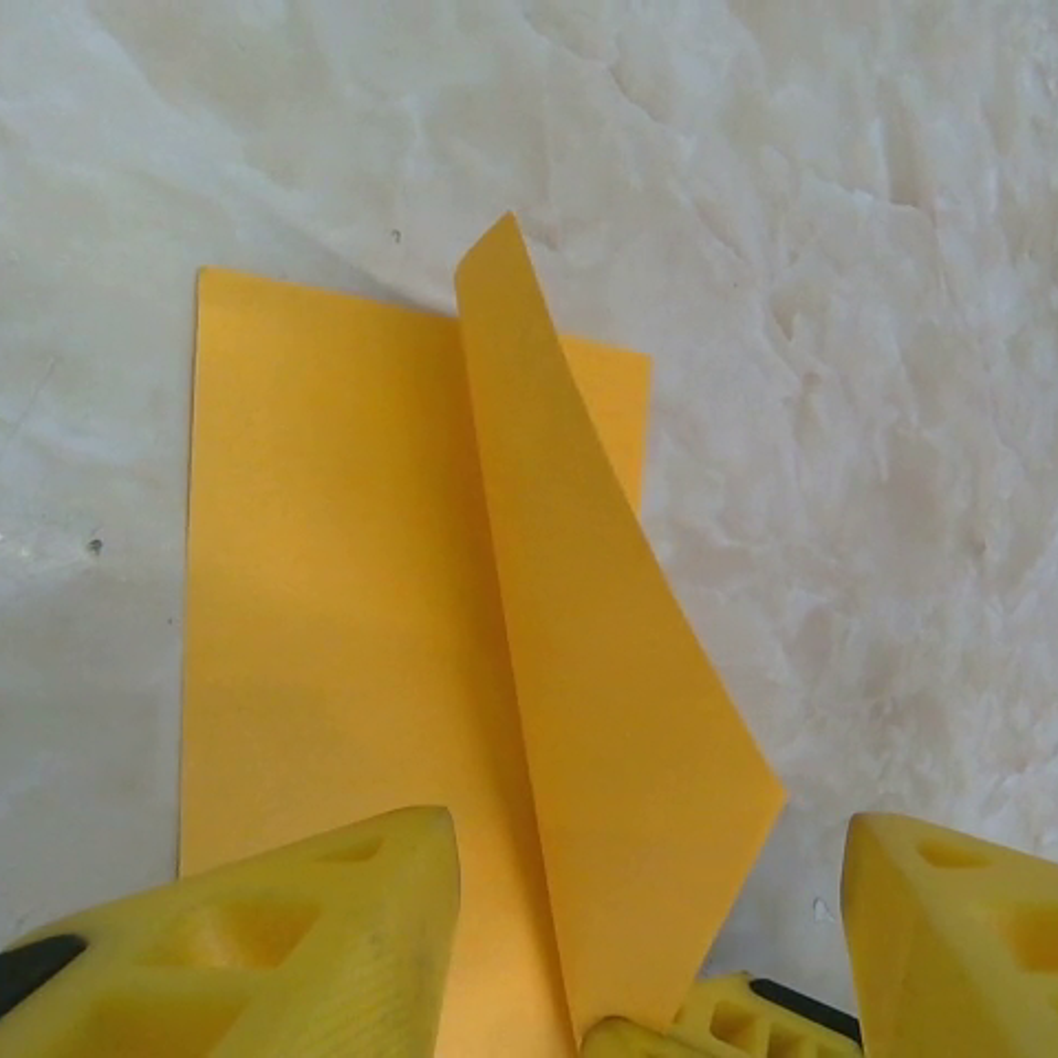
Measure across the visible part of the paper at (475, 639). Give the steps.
Physical span ≈ 8.1 cm
Opposite edges: (186, 639), (691, 639)
Apparent span = 691 - 186 = 505 px
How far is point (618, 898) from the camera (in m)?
0.169
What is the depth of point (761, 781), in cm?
14.2
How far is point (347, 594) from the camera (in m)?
0.156
